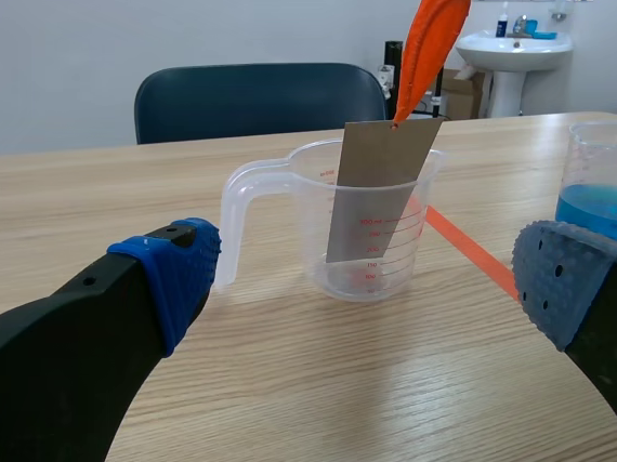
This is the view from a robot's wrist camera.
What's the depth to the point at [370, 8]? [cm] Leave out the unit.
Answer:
143.9
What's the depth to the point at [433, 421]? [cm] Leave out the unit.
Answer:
20.0
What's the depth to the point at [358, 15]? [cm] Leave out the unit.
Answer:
143.7
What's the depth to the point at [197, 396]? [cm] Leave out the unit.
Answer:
21.6
